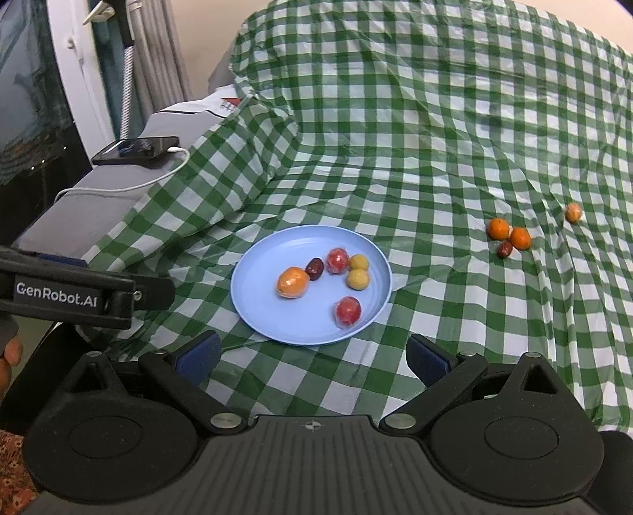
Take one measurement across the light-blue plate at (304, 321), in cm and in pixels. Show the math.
True size: about 19.6 cm
Edges: (230, 285), (391, 285)
Apparent size = 391 - 230 = 161 px
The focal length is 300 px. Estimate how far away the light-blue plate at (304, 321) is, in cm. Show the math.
Depth = focal length * true size / apparent size = 300 * 19.6 / 161 = 36.5 cm
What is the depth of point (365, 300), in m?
0.350
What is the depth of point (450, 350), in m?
0.291
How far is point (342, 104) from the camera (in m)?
0.600
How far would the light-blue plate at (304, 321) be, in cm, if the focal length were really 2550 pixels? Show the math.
Depth = focal length * true size / apparent size = 2550 * 19.6 / 161 = 310.4 cm
